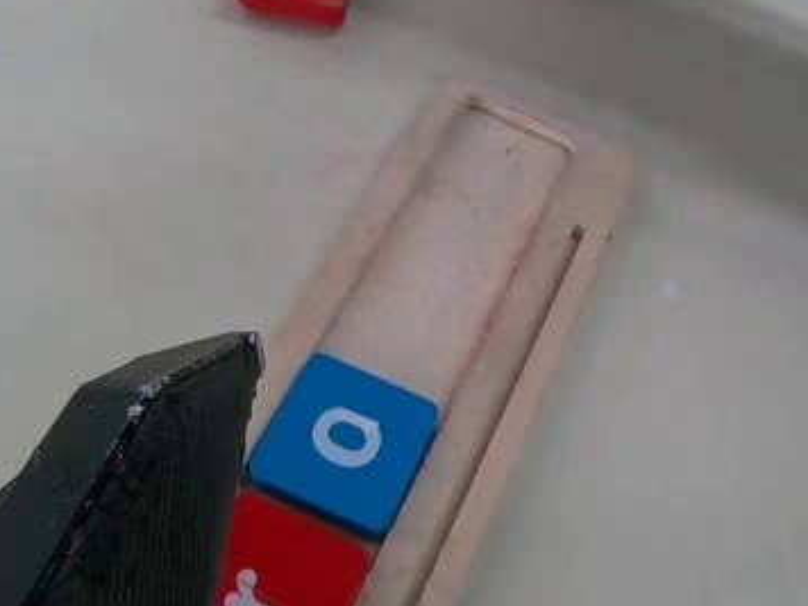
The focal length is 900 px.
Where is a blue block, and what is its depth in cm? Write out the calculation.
Location: (343, 443)
Opposite edges: (277, 413), (414, 474)
Apparent size = √((414 - 277)² + (474 - 413)²) = 150 px
True size ≈ 3.1 cm
Depth = focal length × true size / apparent size = 900 × 3.1 / 150 = 18.6 cm
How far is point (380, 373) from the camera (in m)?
0.201
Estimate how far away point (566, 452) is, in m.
0.204
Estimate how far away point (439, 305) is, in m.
0.212
